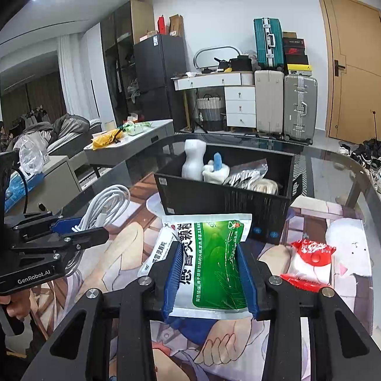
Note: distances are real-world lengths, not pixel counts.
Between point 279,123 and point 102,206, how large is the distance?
1929 millimetres

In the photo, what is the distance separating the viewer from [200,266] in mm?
107

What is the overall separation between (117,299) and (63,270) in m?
0.09

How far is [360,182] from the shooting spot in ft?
0.97

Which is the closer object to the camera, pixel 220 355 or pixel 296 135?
pixel 220 355

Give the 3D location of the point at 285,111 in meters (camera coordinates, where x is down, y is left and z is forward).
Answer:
(-0.834, -0.939, 1.526)

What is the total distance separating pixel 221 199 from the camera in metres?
0.21

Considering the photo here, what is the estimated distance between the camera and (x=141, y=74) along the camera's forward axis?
2085 mm

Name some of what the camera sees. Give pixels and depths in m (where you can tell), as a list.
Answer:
- silvery bag (245, 176): 0.262 m
- white bottle (193, 161): 0.291 m
- cable (104, 208)

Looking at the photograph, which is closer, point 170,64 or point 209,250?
point 209,250

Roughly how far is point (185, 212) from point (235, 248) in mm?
149

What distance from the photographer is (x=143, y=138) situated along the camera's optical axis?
1.16 m

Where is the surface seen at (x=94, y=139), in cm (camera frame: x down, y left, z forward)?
(-38.3, 71.3, 115.6)

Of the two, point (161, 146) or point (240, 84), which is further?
point (240, 84)

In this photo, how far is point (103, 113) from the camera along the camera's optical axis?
9.539ft

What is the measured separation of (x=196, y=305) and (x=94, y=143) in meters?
1.32

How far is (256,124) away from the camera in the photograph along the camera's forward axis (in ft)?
5.94

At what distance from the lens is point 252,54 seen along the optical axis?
153.3 centimetres
